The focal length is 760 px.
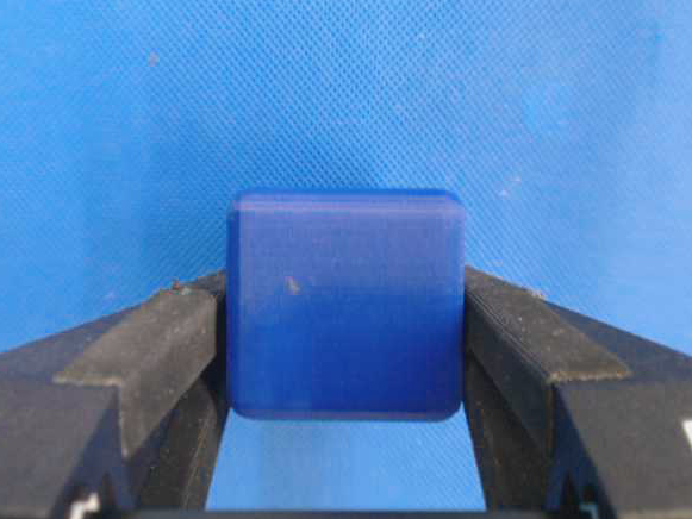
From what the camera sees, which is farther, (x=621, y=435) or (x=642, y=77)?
(x=642, y=77)

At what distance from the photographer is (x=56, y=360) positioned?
0.102 metres

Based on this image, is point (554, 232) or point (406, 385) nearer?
point (406, 385)

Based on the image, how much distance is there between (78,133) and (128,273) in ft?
0.109

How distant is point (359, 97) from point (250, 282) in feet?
0.197

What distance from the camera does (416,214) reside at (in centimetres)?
13.1

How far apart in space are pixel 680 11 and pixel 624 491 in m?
0.125

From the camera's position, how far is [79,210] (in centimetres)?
17.2

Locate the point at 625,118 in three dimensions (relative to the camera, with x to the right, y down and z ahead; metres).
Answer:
(0.064, -0.032, 0.172)

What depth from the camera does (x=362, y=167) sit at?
17.2cm

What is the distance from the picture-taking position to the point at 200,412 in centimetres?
13.6

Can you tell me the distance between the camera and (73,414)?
9.0 centimetres

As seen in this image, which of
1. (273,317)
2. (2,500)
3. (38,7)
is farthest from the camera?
(38,7)

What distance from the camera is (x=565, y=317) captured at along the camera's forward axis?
0.397ft

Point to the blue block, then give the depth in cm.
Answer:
(344, 306), 13.1 cm

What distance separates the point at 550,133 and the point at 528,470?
8.4 centimetres

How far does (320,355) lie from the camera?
0.131m

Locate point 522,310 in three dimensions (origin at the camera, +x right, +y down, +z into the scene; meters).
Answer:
(0.029, 0.008, 0.125)
